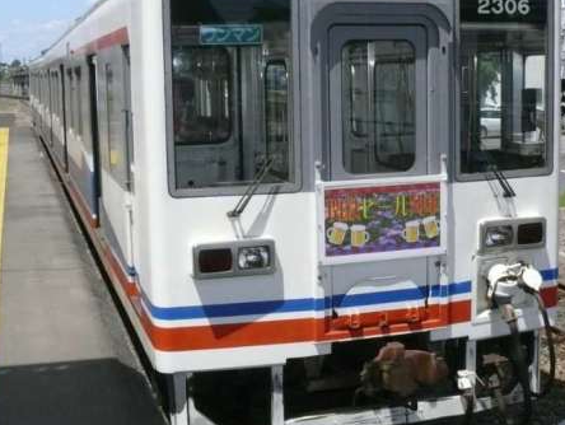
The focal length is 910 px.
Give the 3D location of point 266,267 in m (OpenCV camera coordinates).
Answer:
(-0.08, 0.29, 4.78)

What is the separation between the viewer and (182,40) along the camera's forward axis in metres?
4.71

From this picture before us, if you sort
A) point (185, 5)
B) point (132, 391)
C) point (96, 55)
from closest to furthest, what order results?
point (185, 5), point (132, 391), point (96, 55)

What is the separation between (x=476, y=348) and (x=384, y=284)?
836mm

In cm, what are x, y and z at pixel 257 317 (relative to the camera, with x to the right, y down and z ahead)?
(-13, 55, 482)

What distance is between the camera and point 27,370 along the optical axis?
6933mm

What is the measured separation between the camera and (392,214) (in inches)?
193

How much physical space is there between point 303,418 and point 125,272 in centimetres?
186

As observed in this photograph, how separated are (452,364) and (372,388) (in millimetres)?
721

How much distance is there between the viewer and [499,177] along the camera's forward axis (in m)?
5.15

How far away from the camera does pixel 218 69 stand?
4780mm

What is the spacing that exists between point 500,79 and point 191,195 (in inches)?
76.7

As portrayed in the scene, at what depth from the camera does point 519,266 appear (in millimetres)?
5169

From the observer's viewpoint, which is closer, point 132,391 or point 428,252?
point 428,252

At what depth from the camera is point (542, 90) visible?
5.38m

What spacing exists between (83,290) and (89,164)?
4.26 feet

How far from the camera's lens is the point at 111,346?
7591 millimetres

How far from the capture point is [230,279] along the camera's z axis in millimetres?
4763

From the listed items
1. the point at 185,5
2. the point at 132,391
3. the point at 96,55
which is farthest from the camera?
the point at 96,55

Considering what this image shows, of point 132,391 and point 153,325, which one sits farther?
point 132,391

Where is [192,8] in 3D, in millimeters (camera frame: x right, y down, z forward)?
(-464, -1056, 4688)

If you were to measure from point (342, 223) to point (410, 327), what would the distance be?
0.71 meters
